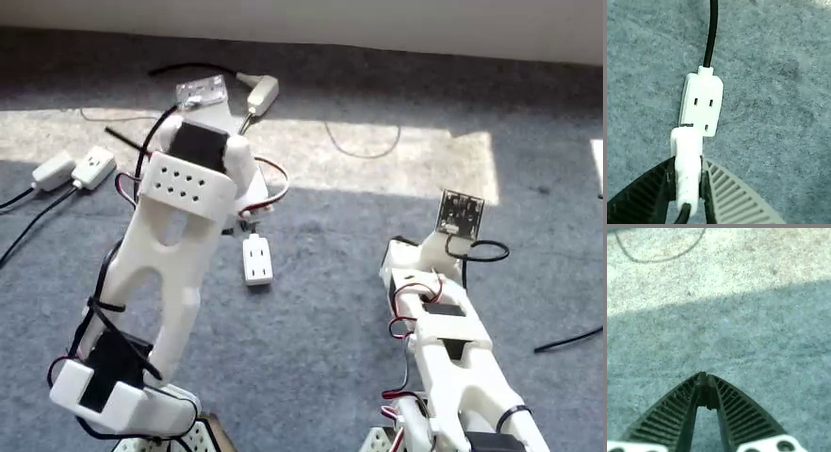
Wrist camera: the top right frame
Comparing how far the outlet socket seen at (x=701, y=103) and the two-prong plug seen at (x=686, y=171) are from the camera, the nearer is the two-prong plug.
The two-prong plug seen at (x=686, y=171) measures 0.012 m across.
